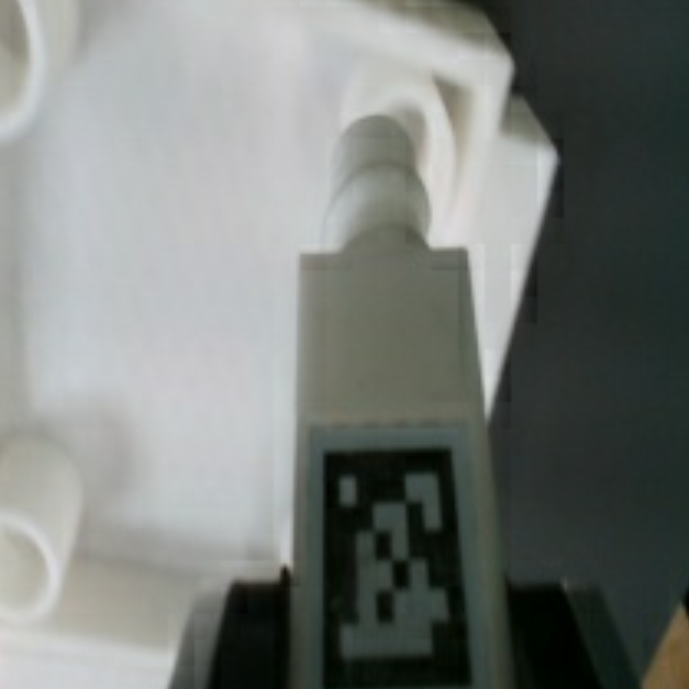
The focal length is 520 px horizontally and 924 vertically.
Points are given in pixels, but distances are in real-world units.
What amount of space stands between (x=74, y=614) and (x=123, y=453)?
0.044 metres

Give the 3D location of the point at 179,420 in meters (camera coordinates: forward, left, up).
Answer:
(0.210, 0.066, -0.017)

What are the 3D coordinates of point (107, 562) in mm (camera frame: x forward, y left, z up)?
(231, 103, -53)

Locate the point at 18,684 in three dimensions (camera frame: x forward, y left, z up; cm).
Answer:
(21.5, 13.2, -7.8)

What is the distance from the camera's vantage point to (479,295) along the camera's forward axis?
0.172 metres

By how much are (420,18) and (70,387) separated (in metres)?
0.150

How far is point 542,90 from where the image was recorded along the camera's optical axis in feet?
0.586

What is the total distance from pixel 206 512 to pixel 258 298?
0.212ft

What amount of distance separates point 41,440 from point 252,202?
0.337 ft

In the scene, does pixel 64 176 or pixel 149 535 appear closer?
pixel 64 176

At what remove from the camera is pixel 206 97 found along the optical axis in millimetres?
171

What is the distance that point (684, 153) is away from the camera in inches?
7.45

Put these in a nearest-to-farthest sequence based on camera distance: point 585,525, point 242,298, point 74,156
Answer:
point 74,156 < point 242,298 < point 585,525

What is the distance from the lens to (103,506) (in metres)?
0.221

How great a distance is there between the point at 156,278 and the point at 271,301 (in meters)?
0.041

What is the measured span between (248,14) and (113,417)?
0.105m

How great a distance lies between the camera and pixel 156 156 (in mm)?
176

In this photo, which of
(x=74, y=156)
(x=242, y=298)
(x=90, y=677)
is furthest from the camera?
(x=90, y=677)

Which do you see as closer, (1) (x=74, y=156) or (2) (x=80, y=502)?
(1) (x=74, y=156)

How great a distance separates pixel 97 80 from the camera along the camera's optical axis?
0.167 m

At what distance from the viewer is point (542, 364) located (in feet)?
0.705

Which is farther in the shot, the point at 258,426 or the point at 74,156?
the point at 258,426

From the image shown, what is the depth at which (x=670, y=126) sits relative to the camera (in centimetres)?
18.6
